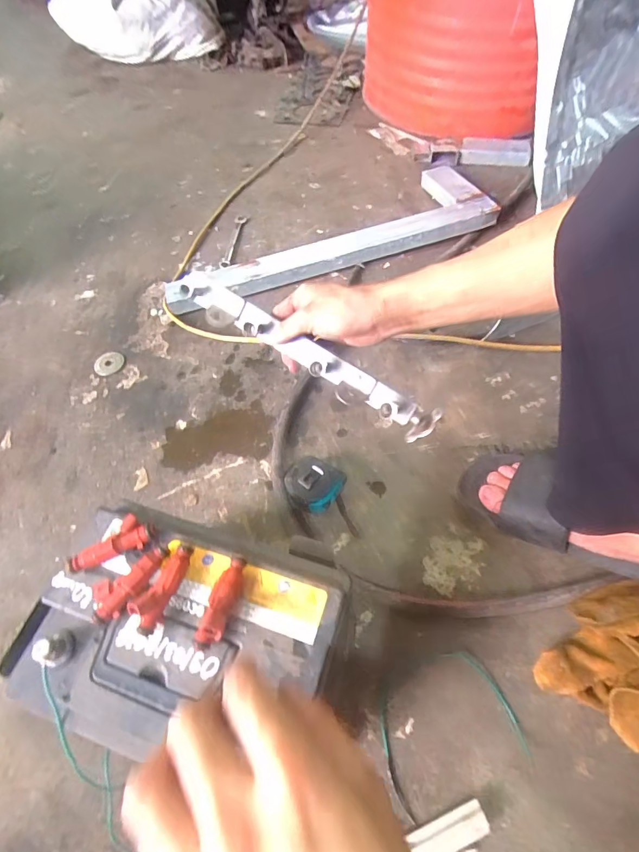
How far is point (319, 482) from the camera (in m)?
0.539
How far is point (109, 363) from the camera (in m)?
0.727
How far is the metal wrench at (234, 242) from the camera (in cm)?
89.2
